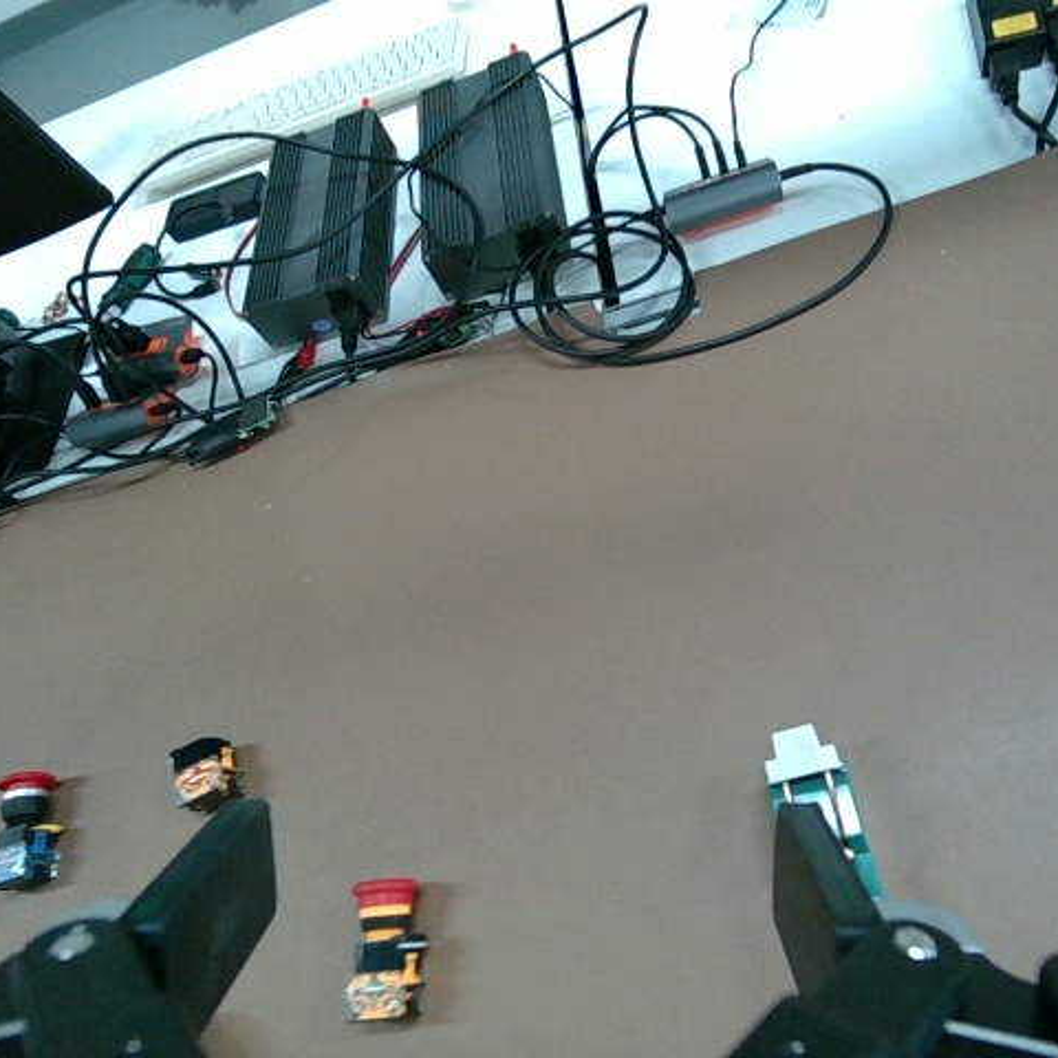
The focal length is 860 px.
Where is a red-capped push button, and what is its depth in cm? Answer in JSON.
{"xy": [386, 951], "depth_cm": 48.1}
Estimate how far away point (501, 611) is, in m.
0.595
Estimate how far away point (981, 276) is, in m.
0.598
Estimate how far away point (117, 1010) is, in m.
0.088
